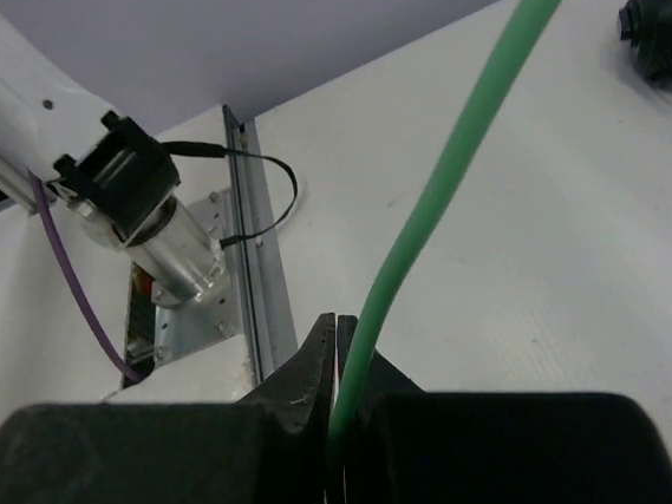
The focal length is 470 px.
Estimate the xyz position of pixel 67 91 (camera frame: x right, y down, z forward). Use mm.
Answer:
(-180, -108, 311)

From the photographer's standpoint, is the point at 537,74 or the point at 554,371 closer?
the point at 554,371

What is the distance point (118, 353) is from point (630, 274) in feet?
1.401

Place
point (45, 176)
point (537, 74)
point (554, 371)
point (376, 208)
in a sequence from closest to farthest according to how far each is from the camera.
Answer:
point (554, 371)
point (45, 176)
point (376, 208)
point (537, 74)

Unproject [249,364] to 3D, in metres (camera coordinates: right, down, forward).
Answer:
(-0.068, 0.089, 0.369)

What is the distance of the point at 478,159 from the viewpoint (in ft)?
1.400

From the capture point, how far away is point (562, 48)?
48.1cm

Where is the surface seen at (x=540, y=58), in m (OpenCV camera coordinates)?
(0.216, -0.205, 0.484)

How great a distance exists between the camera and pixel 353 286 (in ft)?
1.274

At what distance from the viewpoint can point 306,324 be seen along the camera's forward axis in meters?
0.382

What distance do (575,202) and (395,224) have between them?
0.147 metres

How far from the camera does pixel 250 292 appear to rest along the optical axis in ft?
1.401

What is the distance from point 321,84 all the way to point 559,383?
20.34 inches

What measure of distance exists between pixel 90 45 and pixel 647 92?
613 millimetres

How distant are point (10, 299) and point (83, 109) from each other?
35.8cm

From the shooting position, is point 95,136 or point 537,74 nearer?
point 95,136

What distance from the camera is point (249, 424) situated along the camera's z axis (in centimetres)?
3.3

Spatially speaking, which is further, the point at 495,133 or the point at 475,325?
the point at 495,133

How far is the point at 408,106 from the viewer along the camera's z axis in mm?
515

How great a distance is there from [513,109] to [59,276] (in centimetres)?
53.6

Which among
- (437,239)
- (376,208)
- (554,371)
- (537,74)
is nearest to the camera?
(554,371)

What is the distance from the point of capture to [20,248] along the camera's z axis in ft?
2.036

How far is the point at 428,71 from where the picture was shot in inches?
21.44
